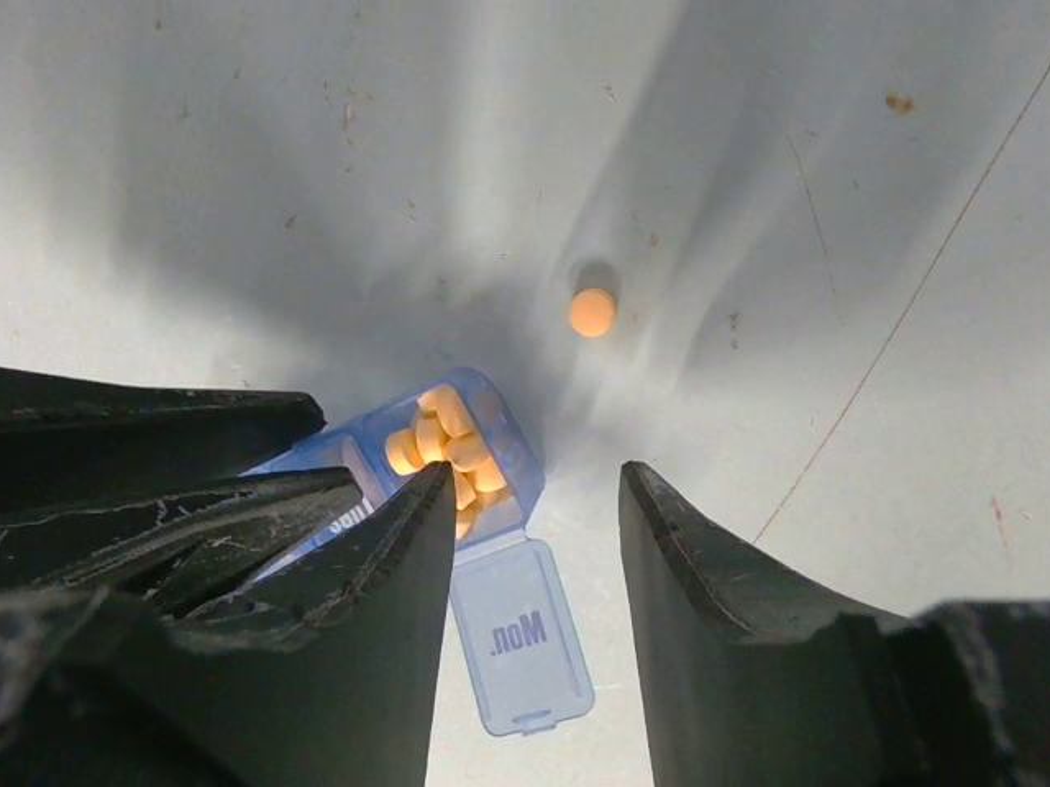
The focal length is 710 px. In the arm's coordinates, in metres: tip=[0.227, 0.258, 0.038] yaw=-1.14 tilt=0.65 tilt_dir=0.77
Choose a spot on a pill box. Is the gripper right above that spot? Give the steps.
Pill box: at (511, 607)
Spot straight below the gripper: (562, 440)
Error right in the picture ≈ -0.007 m
Error up in the picture ≈ -0.033 m
Picture right, in the arm's axes = (cos(yaw), sin(yaw)) = (cos(-1.14), sin(-1.14)) = (0.418, -0.909)
Picture up, in the arm's axes = (-sin(yaw), cos(yaw)) = (0.909, 0.418)
Move = error right * picture right + error up * picture up = -0.007 * (0.418, -0.909) + (-0.033) * (0.909, 0.418) = (-0.033, -0.007) m
New position = tip + move = (0.227, 0.258) + (-0.033, -0.007) = (0.194, 0.251) m
Distance to move = sqrt((-0.033)^2 + (-0.007)^2) = 0.034 m
Lined up (within 0.02 m)? 0.034 >= 0.02, so no
